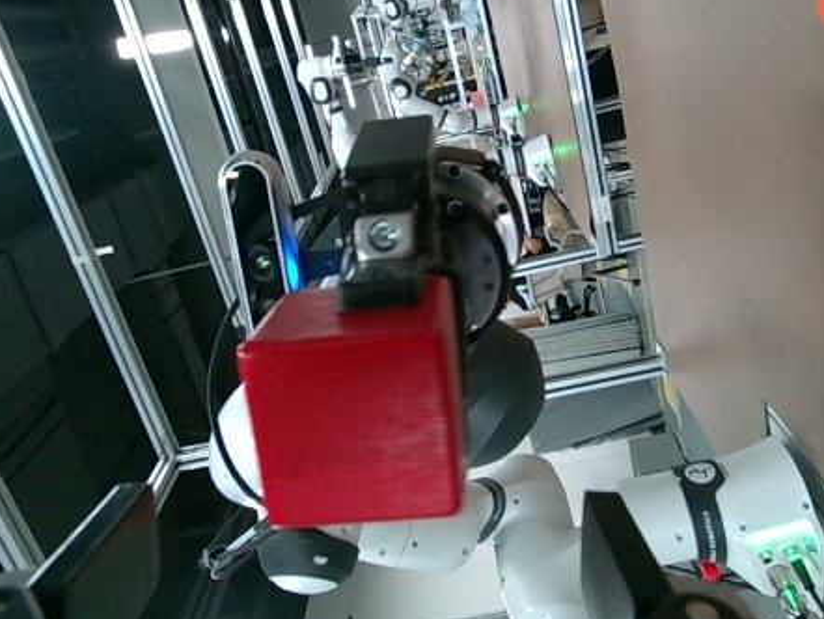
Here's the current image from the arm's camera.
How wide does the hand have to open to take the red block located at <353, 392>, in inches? It measures about 2.4 inches.
